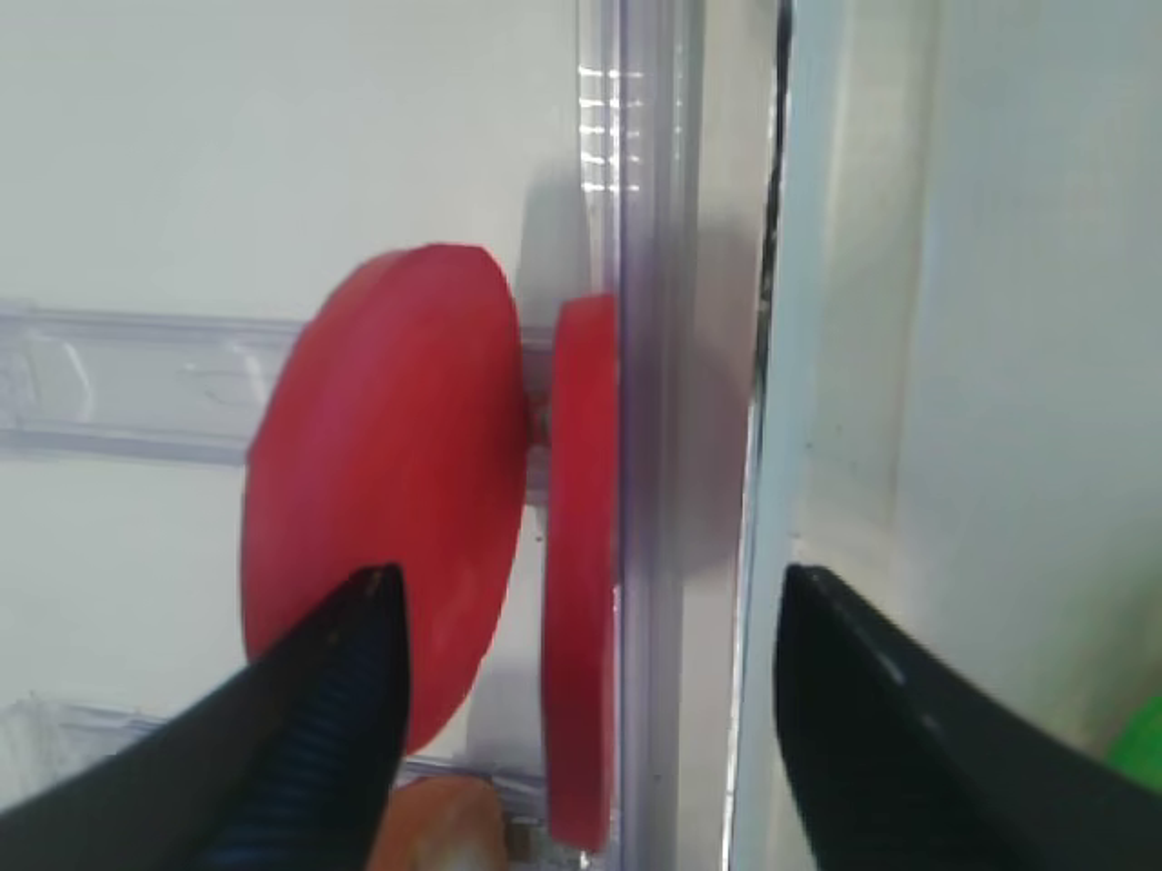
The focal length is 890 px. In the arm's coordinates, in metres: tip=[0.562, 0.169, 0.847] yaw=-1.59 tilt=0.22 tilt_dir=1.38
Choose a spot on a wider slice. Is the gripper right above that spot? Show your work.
Wider slice: at (391, 492)
Going straight down, the gripper lands at: (590, 600)
Error right in the picture ≈ -0.025 m
Error up in the picture ≈ 0.016 m
Picture right, in the arm's axes = (cos(yaw), sin(yaw)) = (cos(-1.59), sin(-1.59)) = (-0.019, -1.000)
Picture up, in the arm's axes = (-sin(yaw), cos(yaw)) = (1.000, -0.019)
Move = error right · picture right + error up · picture up = -0.025 · (-0.019, -1.000) + 0.016 · (1.000, -0.019) = (0.016, 0.025) m
Goal = tip + move = (0.562, 0.169) + (0.016, 0.025) = (0.578, 0.194) m
Distance to move = √(0.016² + 0.025²) = 0.030 m
Lined up (within 0.02 m)? 0.030 ≥ 0.02, so no
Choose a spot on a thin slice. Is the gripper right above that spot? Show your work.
Thin slice: at (581, 547)
Going straight down, the gripper lands at: (590, 600)
Error right in the picture ≈ 0.002 m
Error up in the picture ≈ 0.015 m
Picture right, in the arm's axes = (cos(yaw), sin(yaw)) = (cos(-1.59), sin(-1.59)) = (-0.019, -1.000)
Picture up, in the arm's axes = (-sin(yaw), cos(yaw)) = (1.000, -0.019)
Move = error right · picture right + error up · picture up = 0.002 · (-0.019, -1.000) + 0.015 · (1.000, -0.019) = (0.015, -0.002) m
Goal = tip + move = (0.562, 0.169) + (0.015, -0.002) = (0.577, 0.167) m
Distance to move = √(0.015² + (-0.002)²) = 0.015 m
Lined up (within 0.02 m)? 0.015 < 0.02, so yes
